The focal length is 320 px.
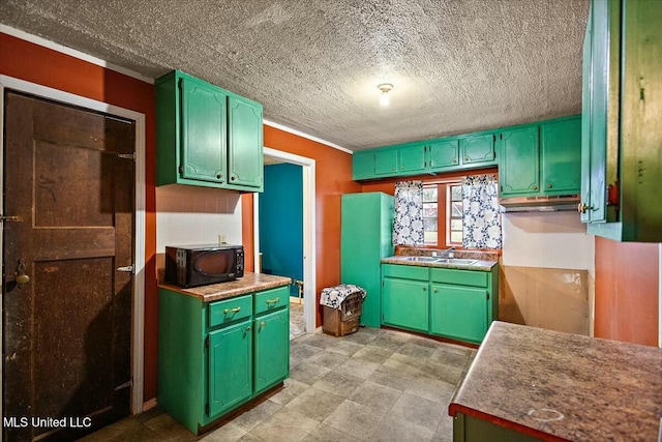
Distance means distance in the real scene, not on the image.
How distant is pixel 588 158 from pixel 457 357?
262 centimetres

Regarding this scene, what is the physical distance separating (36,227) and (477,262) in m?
3.80

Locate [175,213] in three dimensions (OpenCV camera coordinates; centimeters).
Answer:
(-120, -6, 243)

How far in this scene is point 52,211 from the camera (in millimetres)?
1862

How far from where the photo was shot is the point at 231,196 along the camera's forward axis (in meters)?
2.83

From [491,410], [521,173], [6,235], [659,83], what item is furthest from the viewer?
[521,173]

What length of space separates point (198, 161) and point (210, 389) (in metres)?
1.51

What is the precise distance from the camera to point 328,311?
12.3 feet

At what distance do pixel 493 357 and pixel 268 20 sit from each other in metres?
1.84

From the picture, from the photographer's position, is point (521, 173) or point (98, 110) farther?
point (521, 173)

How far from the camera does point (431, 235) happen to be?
13.7 ft

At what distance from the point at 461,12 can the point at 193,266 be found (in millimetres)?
2157

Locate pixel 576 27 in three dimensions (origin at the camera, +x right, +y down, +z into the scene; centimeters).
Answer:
(128, -101, 164)

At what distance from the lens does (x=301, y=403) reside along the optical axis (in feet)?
7.72

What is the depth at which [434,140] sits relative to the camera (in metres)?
3.81

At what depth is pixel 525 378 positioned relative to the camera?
3.39ft

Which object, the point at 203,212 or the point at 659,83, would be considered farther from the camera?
the point at 203,212

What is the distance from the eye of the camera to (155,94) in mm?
2314

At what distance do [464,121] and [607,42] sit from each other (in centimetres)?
259

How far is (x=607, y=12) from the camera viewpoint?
77cm

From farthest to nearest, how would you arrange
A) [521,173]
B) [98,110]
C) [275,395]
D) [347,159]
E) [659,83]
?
[347,159], [521,173], [275,395], [98,110], [659,83]

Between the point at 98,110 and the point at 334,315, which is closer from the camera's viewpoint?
the point at 98,110

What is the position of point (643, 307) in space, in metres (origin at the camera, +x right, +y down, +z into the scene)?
(1.47, 0.41, 1.49)
